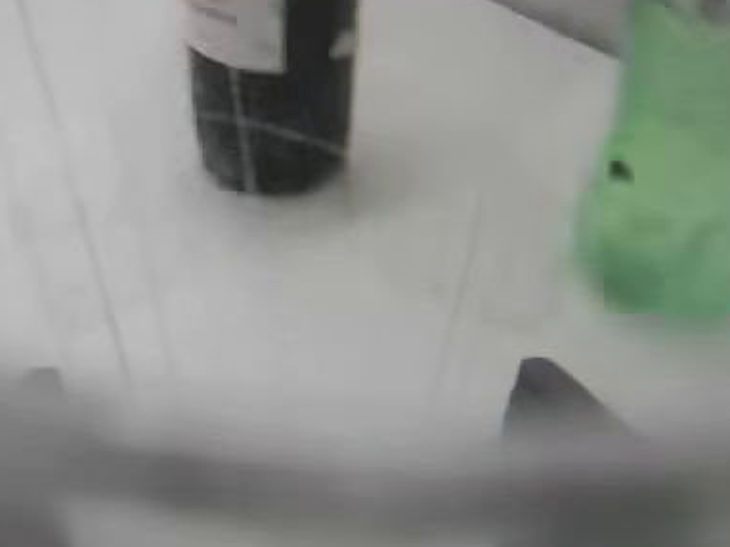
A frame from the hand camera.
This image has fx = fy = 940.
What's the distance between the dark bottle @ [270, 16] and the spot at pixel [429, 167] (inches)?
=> 3.7
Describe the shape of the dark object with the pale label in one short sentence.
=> It is cylindrical with a rounded base.
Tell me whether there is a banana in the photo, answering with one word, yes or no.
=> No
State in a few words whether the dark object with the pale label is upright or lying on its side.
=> Standing upright
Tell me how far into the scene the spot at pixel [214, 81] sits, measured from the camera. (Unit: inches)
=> 11.9
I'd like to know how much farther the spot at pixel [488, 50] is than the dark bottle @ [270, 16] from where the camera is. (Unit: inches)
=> 5.8
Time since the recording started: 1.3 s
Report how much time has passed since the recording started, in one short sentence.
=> 1.3 s have passed since the recording started.
